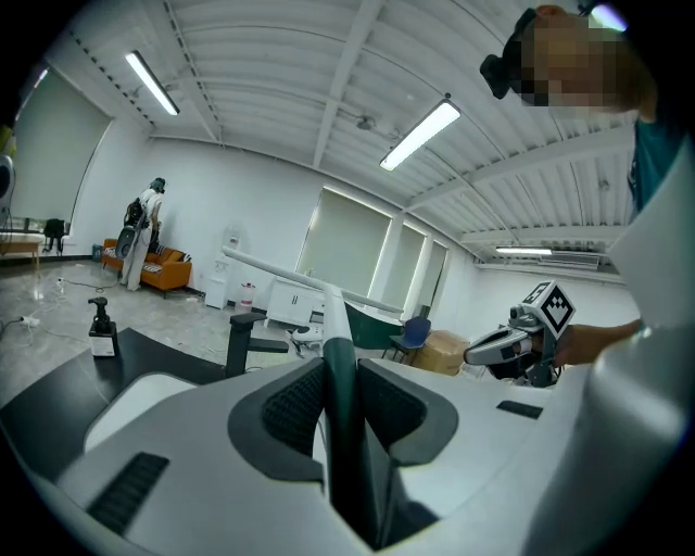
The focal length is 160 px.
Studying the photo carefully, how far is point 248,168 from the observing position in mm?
2340

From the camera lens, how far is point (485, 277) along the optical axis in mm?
3948

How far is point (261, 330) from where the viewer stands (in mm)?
2127

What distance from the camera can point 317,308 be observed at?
8.161 ft

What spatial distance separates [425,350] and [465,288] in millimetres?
2929

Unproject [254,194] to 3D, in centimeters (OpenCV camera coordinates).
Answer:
(-157.8, -143.6, 245.2)

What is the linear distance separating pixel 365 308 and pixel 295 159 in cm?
309.7

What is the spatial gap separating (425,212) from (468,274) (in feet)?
7.999

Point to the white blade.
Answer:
(276, 270)

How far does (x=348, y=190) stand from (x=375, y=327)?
259.9cm

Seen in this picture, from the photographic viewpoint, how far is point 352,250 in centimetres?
321.1

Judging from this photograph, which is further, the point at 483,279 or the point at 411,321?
the point at 483,279

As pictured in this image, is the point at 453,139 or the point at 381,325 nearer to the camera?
the point at 453,139

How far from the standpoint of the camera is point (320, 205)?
114.76 inches

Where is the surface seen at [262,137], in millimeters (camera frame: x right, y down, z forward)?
(-1416, -2385, 2091)

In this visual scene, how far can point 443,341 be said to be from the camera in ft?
7.965

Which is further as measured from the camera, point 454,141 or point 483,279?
point 483,279

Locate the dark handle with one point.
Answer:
(338, 374)

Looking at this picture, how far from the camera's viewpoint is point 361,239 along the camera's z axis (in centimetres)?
323.9
